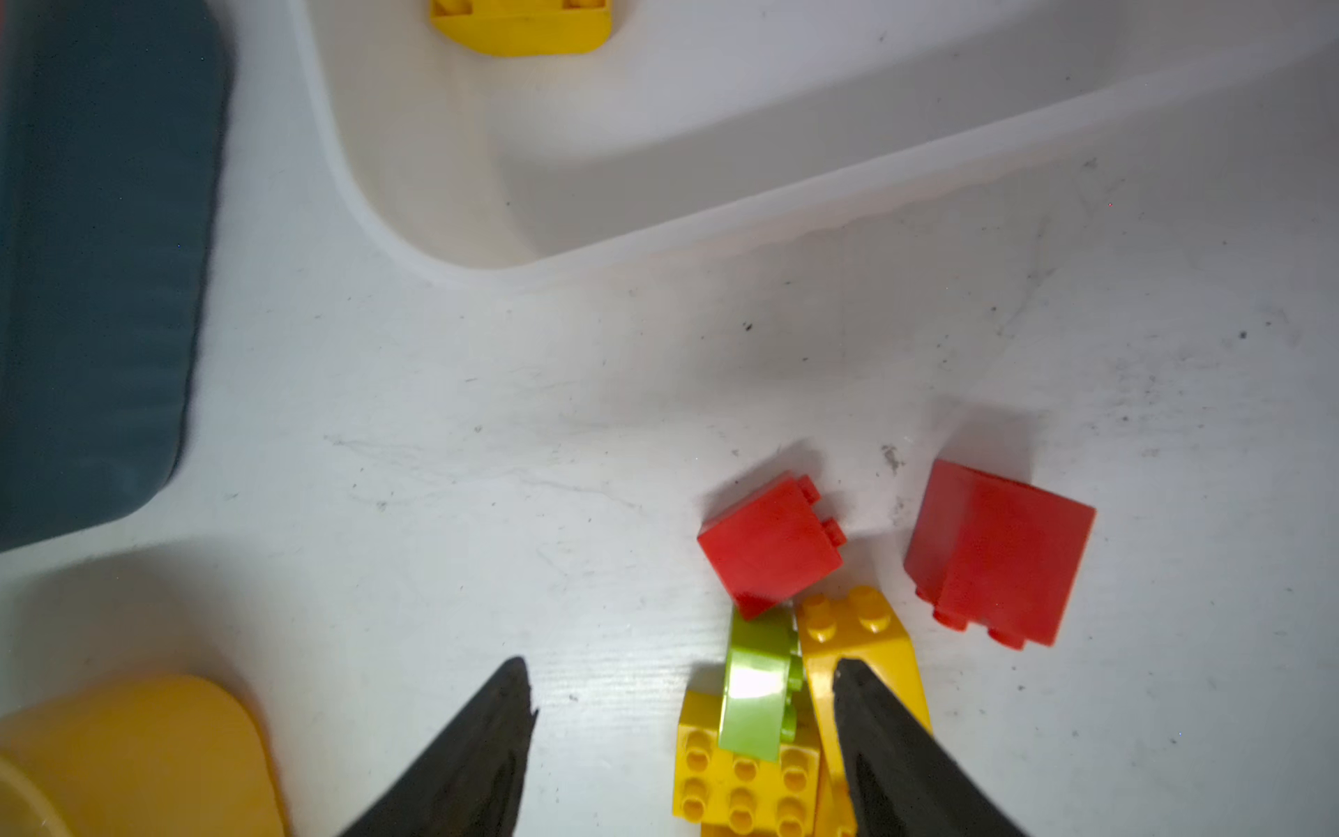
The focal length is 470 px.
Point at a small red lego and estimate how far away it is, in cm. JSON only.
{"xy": [1001, 536], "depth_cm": 13.0}
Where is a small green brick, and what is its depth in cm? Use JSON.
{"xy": [764, 669], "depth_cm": 14.3}
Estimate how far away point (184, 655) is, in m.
0.217
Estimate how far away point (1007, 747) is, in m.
0.162
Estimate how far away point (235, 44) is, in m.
0.196
